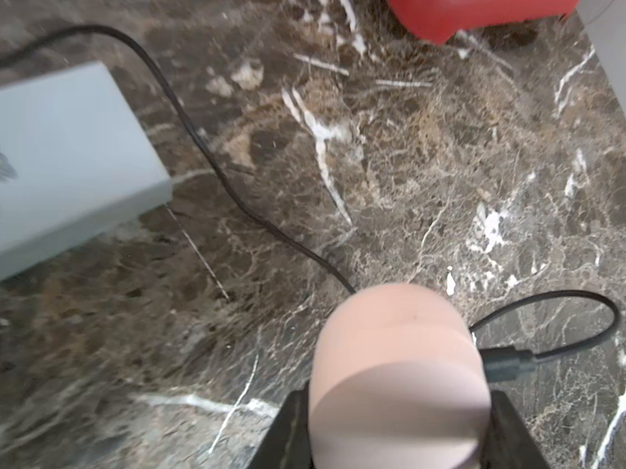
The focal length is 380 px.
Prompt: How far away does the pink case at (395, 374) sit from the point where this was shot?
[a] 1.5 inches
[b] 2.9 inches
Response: [b]

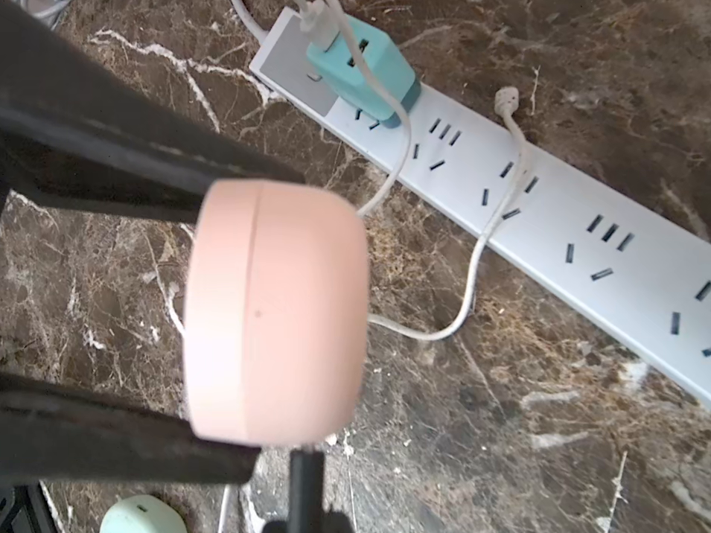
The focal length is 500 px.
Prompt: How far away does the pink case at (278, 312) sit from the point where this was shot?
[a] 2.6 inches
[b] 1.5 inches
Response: [a]

